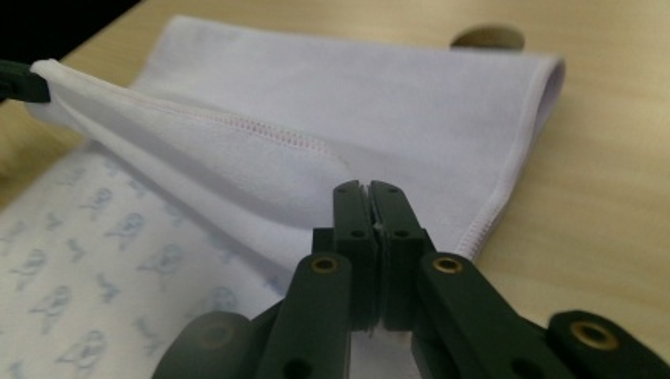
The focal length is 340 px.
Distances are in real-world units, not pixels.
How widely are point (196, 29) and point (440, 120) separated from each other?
277 millimetres

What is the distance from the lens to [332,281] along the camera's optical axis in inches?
2.57

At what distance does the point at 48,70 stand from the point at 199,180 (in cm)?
16.6

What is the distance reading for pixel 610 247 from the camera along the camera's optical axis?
146 millimetres

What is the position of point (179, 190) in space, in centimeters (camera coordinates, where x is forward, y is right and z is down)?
(21.0, -9.5, 0.1)

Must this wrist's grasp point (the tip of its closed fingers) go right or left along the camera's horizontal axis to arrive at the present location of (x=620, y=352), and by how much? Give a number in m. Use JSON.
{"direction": "right", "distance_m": 0.033}

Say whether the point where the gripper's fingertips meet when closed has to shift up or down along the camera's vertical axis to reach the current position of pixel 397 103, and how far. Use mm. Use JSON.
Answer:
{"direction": "up", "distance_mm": 62}

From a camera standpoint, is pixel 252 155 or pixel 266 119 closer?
pixel 252 155

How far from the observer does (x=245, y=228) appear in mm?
184

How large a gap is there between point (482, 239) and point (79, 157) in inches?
12.97

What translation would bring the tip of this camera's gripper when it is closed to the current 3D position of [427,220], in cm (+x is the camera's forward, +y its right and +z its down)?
(5.8, 3.7, 0.9)

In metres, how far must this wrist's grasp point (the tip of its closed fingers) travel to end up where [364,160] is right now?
0.096

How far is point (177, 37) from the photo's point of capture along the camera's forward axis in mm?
350

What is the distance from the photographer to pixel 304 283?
0.065m

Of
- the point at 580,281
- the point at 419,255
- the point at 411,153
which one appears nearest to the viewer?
the point at 419,255

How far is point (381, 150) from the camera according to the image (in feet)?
0.673

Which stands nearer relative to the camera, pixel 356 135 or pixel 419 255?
pixel 419 255

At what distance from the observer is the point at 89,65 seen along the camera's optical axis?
0.453 meters

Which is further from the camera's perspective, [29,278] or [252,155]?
[29,278]

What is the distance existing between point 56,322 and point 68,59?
0.450 meters

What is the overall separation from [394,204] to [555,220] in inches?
4.27

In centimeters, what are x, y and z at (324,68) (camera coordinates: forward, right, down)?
(26.2, -0.7, -9.2)

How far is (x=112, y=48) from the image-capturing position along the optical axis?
0.464m

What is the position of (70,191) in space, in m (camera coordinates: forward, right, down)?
(0.282, -0.218, 0.002)

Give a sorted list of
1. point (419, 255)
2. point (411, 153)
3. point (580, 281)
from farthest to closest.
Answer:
1. point (411, 153)
2. point (580, 281)
3. point (419, 255)

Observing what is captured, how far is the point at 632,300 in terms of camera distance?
133 mm

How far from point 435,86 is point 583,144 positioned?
0.283 feet
